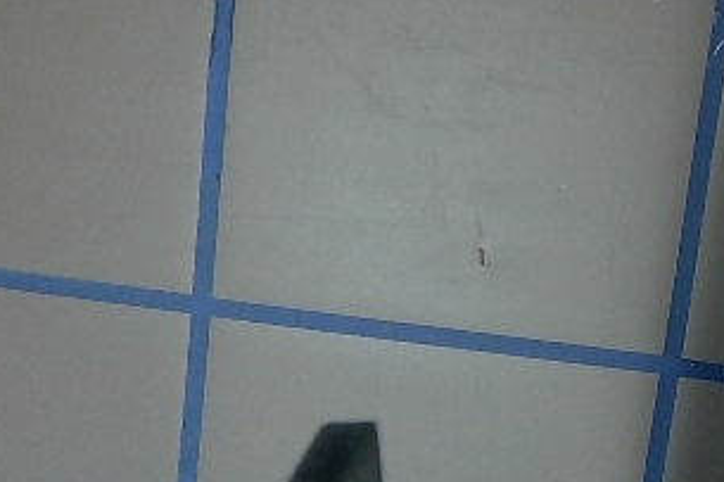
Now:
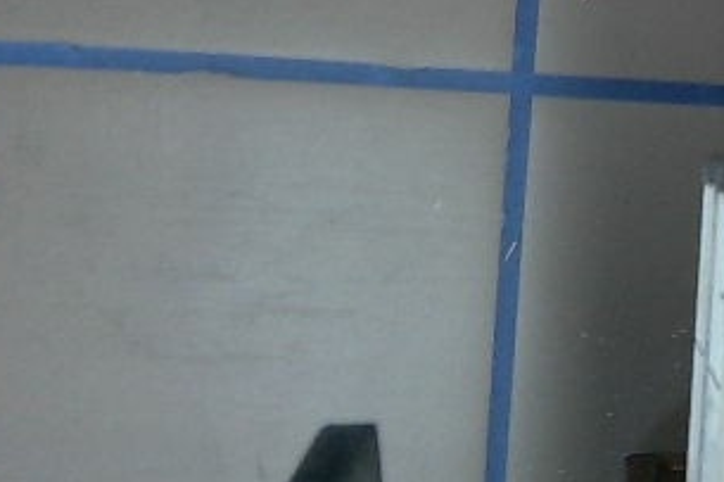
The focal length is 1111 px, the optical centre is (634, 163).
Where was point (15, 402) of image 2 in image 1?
[266, 150]
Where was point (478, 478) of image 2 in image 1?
[670, 255]
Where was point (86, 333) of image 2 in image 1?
[335, 92]
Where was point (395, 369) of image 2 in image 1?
[605, 147]
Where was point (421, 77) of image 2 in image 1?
out of view
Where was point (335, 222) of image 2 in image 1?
[565, 8]
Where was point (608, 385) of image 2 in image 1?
out of view
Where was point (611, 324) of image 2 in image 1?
out of view
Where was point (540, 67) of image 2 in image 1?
out of view
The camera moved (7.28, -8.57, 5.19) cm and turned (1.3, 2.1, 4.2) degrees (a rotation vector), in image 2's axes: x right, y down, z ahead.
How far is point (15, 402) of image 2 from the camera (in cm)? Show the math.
Match in image 1: (266, 150)
Lens distortion: small
Corrected for the turn = (266, 150) rotated by (-1.3, -2.1, -4.2) degrees = (221, 204)
Shift in x = 221 - 15 = 206 px
Pixels from centre = 221 - 634 = -413 px
Depth = (focal length × move right - pixels from centre × move ahead) / shift = (1111 × 7.28 - (-413) × 5.19) / 206 = (8088.08 - (-2143.47)) / 206 = 10231.55 / 206 = 49.7 cm
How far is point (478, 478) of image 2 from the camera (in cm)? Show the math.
Match in image 1: (670, 255)
Lens distortion: small
Corrected for the turn = (670, 255) rotated by (-1.3, -2.1, -4.2) degrees = (637, 279)
Shift in y = 279 - 478 = -199 px
Pixels from centre = 279 - 163 = 116 px
Depth = (focal length × move down - pixels from centre × move ahead) / shift = (1111 × (-8.57) - 116 × 5.19) / (-199) = (-9521.27 - 602.04) / (-199) = -10123.31 / (-199) = 50.9 cm
